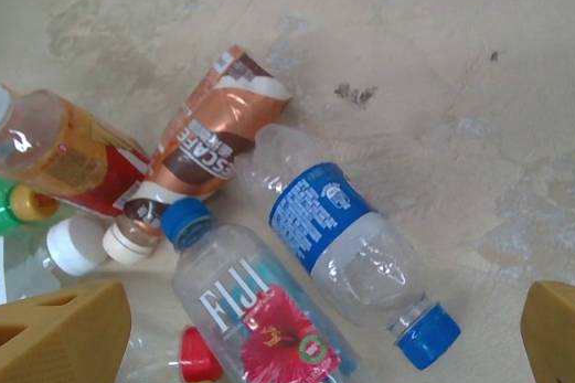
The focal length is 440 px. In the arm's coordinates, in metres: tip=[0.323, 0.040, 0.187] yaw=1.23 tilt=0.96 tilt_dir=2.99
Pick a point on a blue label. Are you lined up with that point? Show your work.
Blue label: at (318, 206)
Going straight down, the gripper lands at: (401, 334)
Gap right in the image ≈ -0.037 m
Gap up in the image ≈ 0.062 m
Image right, in the arm's axes = (cos(yaw), sin(yaw)) = (cos(1.23), sin(1.23)) = (0.334, 0.942)
Image up, in the arm's axes = (-sin(yaw), cos(yaw)) = (-0.942, 0.334)
Move = gap right × image right + gap up × image up = -0.037 × (0.334, 0.942) + 0.062 × (-0.942, 0.334) = (-0.071, -0.014) m
New position = tip + move = (0.323, 0.040) + (-0.071, -0.014) = (0.252, 0.026) m
Length of the move = √((-0.071)² + (-0.014)²) = 0.072 m
Lined up (within 0.02 m)? 0.072 ≥ 0.02, so no
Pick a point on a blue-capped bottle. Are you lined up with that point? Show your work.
Blue-capped bottle: at (286, 357)
Going straight down, the gripper lands at: (401, 334)
Gap right in the image ≈ -0.052 m
Gap up in the image ≈ -0.010 m
Image right, in the arm's axes = (cos(yaw), sin(yaw)) = (cos(1.23), sin(1.23)) = (0.334, 0.942)
Image up, in the arm's axes = (-sin(yaw), cos(yaw)) = (-0.942, 0.334)
Move = gap right × image right + gap up × image up = -0.052 × (0.334, 0.942) + (-0.010) × (-0.942, 0.334) = (-0.008, -0.052) m
New position = tip + move = (0.323, 0.040) + (-0.008, -0.052) = (0.315, -0.012) m
Length of the move = √((-0.008)² + (-0.052)²) = 0.053 m
Lined up (within 0.02 m)? 0.053 ≥ 0.02, so no
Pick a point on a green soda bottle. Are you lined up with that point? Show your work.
Green soda bottle: at (4, 204)
Going straight down, the gripper lands at: (401, 334)
Gap right in the image ≈ -0.280 m
Gap up in the image ≈ 0.089 m
Image right, in the arm's axes = (cos(yaw), sin(yaw)) = (cos(1.23), sin(1.23)) = (0.334, 0.942)
Image up, in the arm's axes = (-sin(yaw), cos(yaw)) = (-0.942, 0.334)
Move = gap right × image right + gap up × image up = -0.280 × (0.334, 0.942) + 0.089 × (-0.942, 0.334) = (-0.177, -0.234) m
New position = tip + move = (0.323, 0.040) + (-0.177, -0.234) = (0.146, -0.194) m
Length of the move = √((-0.177)² + (-0.234)²) = 0.293 m
Lined up (within 0.02 m)? 0.293 ≥ 0.02, so no
